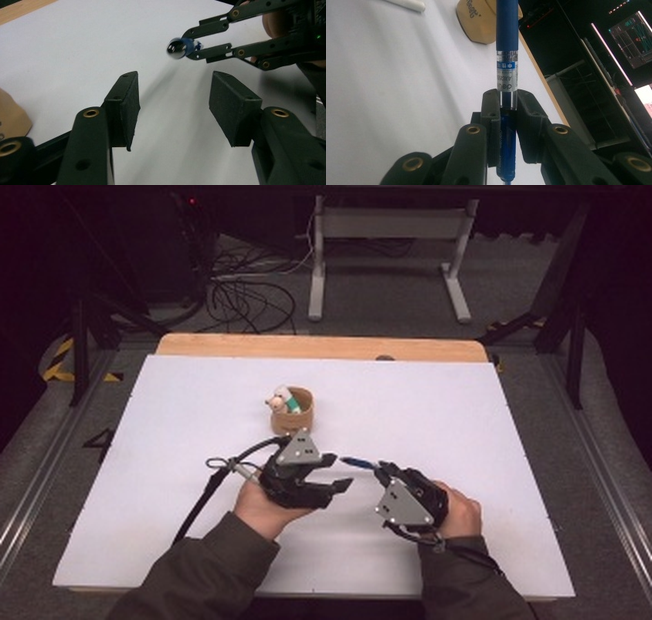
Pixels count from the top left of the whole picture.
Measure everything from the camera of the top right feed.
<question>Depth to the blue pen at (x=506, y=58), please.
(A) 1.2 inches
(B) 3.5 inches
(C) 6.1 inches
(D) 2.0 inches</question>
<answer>(B) 3.5 inches</answer>
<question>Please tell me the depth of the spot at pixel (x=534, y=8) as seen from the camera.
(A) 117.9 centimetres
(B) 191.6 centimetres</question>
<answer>(B) 191.6 centimetres</answer>
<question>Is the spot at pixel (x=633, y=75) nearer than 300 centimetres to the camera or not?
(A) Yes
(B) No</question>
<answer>(A) Yes</answer>
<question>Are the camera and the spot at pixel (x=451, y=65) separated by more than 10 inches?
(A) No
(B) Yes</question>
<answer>(A) No</answer>
